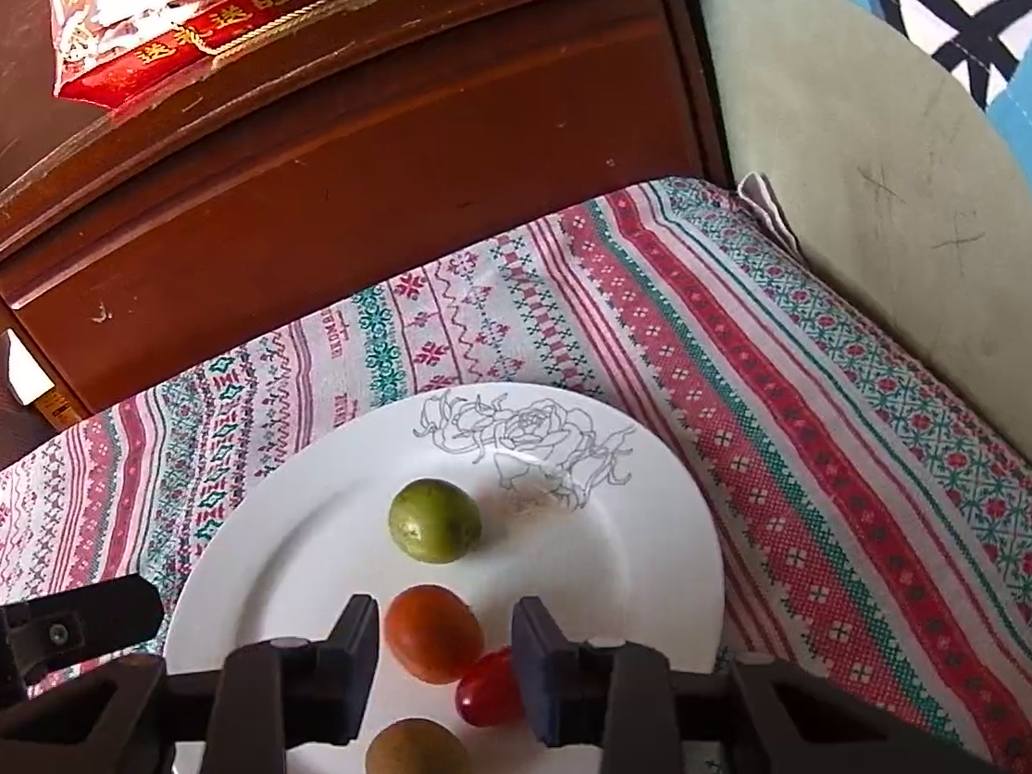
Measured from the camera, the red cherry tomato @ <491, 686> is 189 mm away.
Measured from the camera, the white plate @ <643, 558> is 212 mm away.
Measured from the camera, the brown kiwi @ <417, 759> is 174 mm away.
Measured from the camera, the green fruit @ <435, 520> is 238 mm away.
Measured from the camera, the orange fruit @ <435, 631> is 202 mm away.
